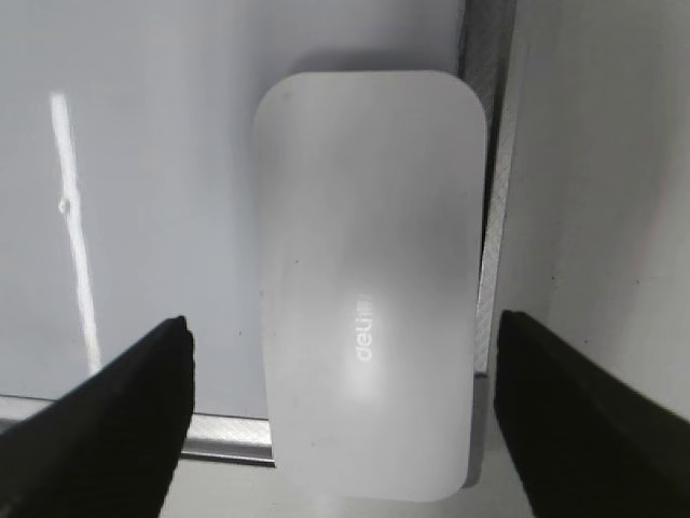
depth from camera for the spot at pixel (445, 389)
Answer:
0.168 m.
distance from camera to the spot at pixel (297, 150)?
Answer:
0.157 m.
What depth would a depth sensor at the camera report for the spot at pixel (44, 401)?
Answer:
0.217 m.
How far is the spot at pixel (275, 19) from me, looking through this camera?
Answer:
0.169 m.
